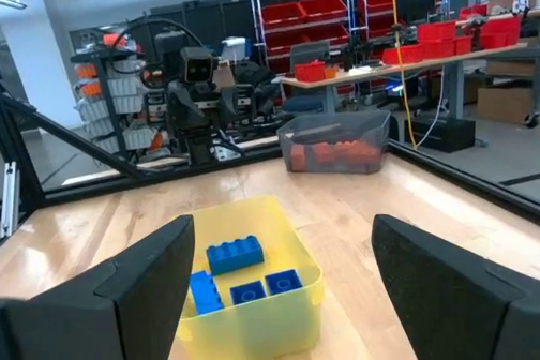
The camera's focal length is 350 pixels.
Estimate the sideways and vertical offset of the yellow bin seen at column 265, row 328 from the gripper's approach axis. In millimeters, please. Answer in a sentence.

It's 1 millimetre right and 149 millimetres down.

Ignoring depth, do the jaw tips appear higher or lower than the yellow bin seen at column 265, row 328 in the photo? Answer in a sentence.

In the photo, the jaw tips appear higher than the yellow bin seen at column 265, row 328.

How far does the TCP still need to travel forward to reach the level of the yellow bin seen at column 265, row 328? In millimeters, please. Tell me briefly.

Approximately 107 millimetres.

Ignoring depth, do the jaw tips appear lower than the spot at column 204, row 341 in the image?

No.

